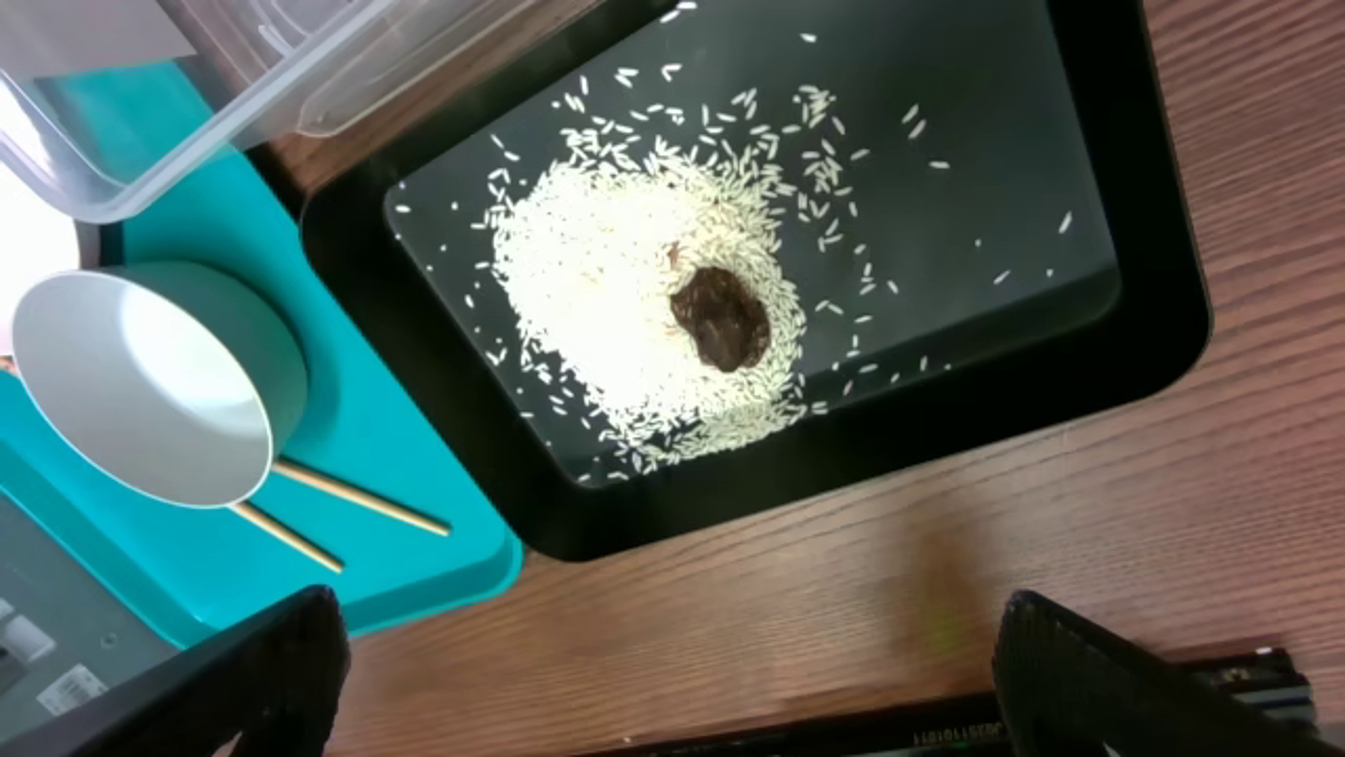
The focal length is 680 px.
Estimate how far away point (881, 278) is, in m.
0.255
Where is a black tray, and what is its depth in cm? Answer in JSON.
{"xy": [1066, 348], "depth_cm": 25.2}
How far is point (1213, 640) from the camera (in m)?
0.312
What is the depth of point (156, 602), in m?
0.444
